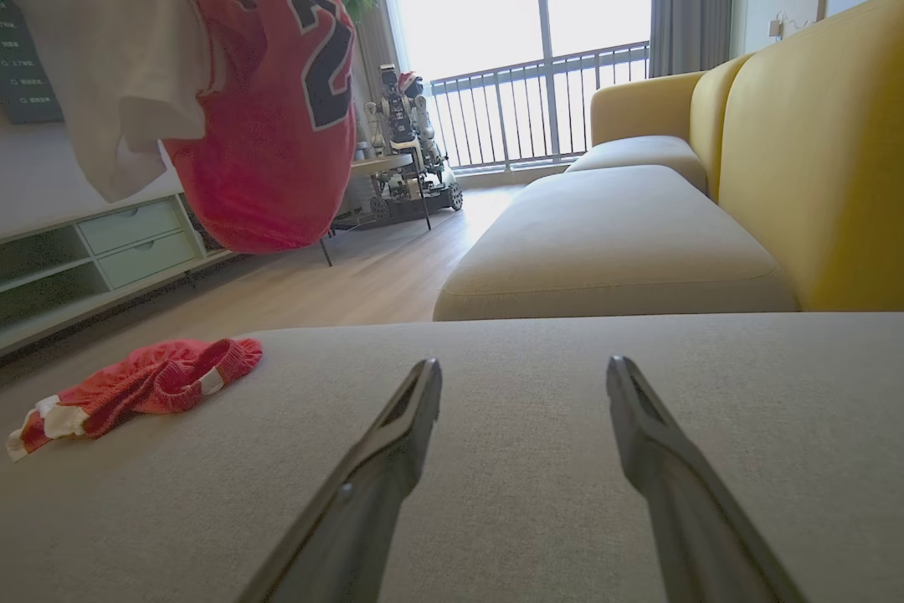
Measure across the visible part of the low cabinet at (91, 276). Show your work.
True span ≈ 39.1 cm
Opposite edges: (66, 218), (106, 308)
Span in pixels = √((106 − 66)² + (308 − 218)²) = 98 px
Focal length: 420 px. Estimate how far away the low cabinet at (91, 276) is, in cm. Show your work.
Depth = focal length × true span / span in pixels = 420 × 39.1 / 98 = 167.6 cm
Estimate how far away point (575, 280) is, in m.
0.624
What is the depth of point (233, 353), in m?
0.415
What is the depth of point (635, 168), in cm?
130.0
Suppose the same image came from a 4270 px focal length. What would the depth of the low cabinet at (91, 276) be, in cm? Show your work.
Depth = focal length × true span / span in pixels = 4270 × 39.1 / 98 = 1703.6 cm
